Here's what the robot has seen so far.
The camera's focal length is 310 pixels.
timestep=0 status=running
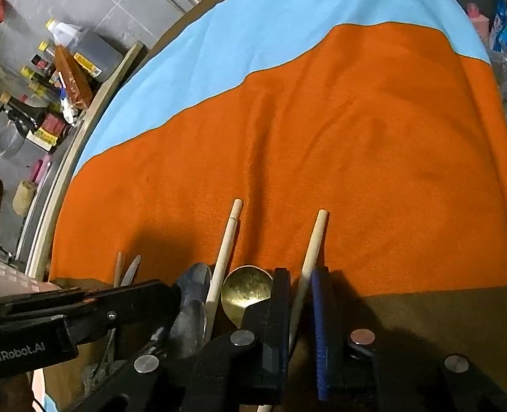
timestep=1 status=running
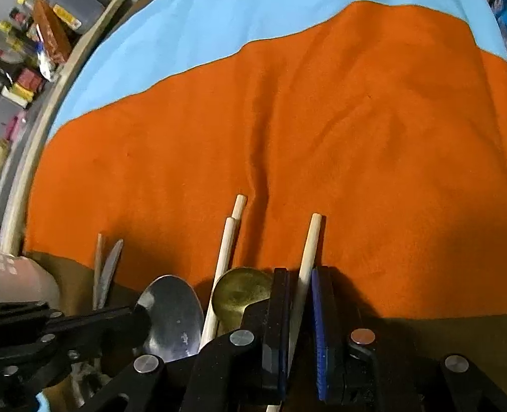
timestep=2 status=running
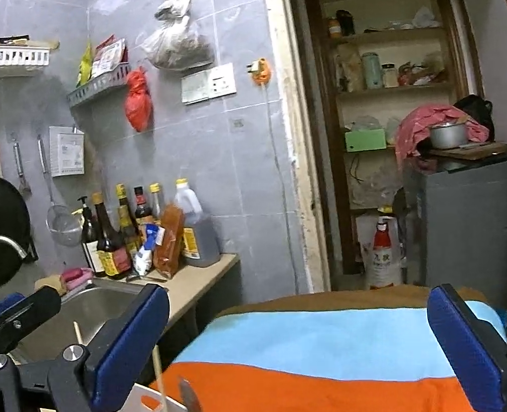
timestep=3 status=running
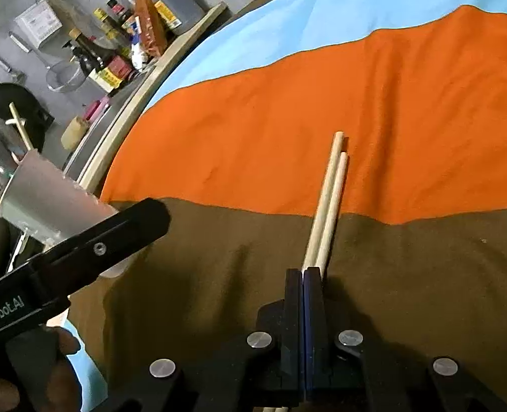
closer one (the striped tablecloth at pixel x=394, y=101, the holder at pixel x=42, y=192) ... The striped tablecloth
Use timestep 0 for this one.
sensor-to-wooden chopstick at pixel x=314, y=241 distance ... 125 millimetres
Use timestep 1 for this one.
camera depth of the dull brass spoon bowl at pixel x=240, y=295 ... 122 millimetres
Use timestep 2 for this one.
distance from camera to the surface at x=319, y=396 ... 349 millimetres
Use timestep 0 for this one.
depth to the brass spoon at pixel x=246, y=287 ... 132 millimetres
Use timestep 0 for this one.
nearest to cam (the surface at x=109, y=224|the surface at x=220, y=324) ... The surface at x=220, y=324
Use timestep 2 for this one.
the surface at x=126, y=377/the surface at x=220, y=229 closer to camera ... The surface at x=126, y=377
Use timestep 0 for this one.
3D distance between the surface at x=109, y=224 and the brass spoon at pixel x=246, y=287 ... 187 millimetres
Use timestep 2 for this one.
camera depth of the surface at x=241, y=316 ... 570 millimetres
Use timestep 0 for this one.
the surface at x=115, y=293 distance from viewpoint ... 139 millimetres
